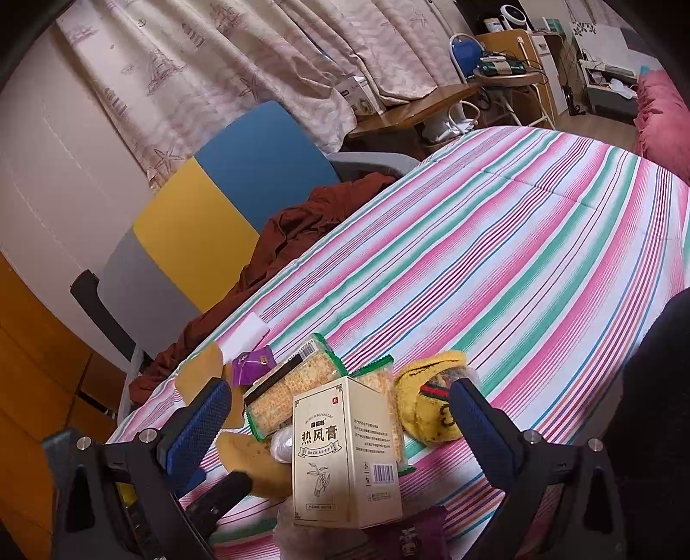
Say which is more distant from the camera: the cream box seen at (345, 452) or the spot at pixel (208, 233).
The spot at pixel (208, 233) is the farther one.
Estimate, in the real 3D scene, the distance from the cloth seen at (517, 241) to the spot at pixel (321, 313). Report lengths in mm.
Roughly 259mm.
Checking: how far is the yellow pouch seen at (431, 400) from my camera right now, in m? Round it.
It's 0.15m away.
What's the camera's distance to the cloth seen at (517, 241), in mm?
The depth is 242mm.
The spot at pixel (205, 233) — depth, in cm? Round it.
86cm.
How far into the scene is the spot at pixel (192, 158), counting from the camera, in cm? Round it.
Depth: 78cm.
